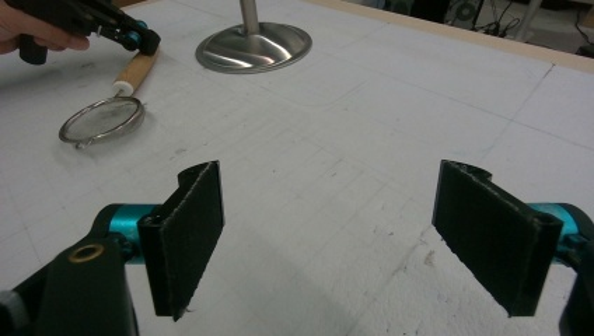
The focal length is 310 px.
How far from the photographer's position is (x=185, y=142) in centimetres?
25.9

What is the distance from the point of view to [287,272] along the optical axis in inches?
6.73

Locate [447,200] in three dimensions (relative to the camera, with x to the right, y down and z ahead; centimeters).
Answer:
(4.8, 1.1, 9.7)

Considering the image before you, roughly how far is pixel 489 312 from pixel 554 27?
259.0cm

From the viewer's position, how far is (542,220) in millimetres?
66

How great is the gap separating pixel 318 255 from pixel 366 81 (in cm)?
20.4

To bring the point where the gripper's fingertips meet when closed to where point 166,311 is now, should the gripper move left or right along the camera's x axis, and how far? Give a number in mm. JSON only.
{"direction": "left", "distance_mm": 38}

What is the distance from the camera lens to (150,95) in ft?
1.044

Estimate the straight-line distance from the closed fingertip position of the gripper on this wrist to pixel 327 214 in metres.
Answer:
0.089

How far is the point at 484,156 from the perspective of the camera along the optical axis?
0.746ft

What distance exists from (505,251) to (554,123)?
246 mm

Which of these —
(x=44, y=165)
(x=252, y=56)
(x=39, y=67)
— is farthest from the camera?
(x=39, y=67)

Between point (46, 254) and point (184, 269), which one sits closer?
point (184, 269)

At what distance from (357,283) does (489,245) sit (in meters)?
0.097

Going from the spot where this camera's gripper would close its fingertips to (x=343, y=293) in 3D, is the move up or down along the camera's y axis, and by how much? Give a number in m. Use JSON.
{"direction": "down", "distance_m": 0.060}

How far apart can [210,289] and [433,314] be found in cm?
11.6

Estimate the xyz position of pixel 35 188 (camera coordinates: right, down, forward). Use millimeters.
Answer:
(-198, 16, 230)

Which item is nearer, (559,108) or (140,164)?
(140,164)

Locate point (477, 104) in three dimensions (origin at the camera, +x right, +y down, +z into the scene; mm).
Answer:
(164, -57, 275)

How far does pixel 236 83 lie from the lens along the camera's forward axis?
1.074ft

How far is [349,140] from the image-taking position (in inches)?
9.80

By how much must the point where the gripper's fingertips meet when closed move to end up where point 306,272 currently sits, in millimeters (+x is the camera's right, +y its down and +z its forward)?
(-3, 52, 58)

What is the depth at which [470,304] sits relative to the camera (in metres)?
0.153

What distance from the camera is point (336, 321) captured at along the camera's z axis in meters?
0.151

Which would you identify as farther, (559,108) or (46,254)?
(559,108)

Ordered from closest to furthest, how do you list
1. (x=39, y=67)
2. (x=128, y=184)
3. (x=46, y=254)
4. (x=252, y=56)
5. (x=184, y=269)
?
(x=184, y=269) → (x=46, y=254) → (x=128, y=184) → (x=252, y=56) → (x=39, y=67)

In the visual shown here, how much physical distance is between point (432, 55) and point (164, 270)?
0.369 m
